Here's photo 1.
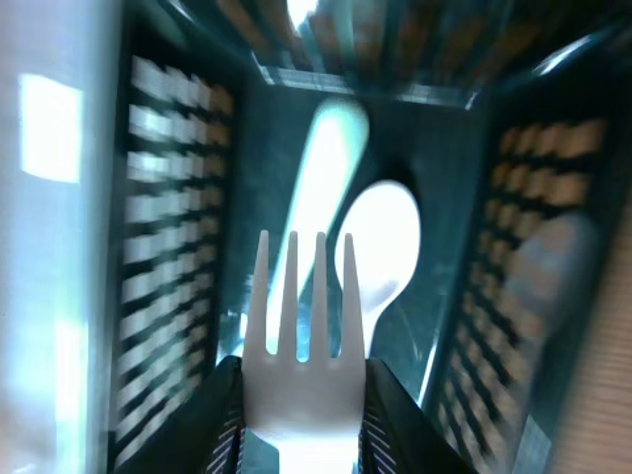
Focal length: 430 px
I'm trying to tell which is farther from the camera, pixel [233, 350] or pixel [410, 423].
Pixel [233, 350]
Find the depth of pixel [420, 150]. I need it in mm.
About 162 millimetres
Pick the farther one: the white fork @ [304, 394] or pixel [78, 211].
Pixel [78, 211]
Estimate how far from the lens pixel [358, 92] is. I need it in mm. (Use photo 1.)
About 160 millimetres
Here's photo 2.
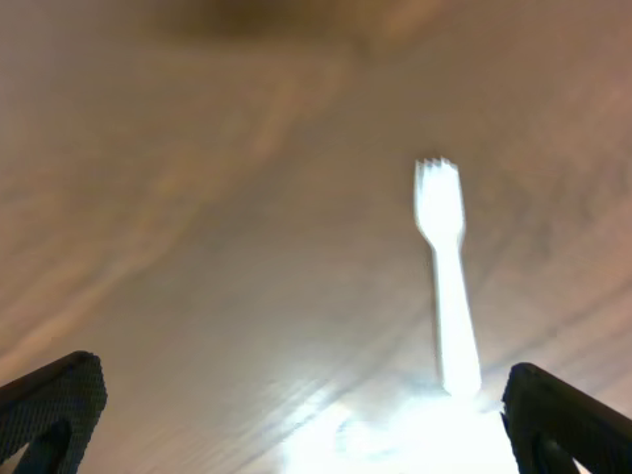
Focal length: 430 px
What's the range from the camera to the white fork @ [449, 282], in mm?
About 296 millimetres
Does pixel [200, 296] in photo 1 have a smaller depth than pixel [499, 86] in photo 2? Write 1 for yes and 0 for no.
1
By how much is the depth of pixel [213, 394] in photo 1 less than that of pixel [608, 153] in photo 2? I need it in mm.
211 millimetres
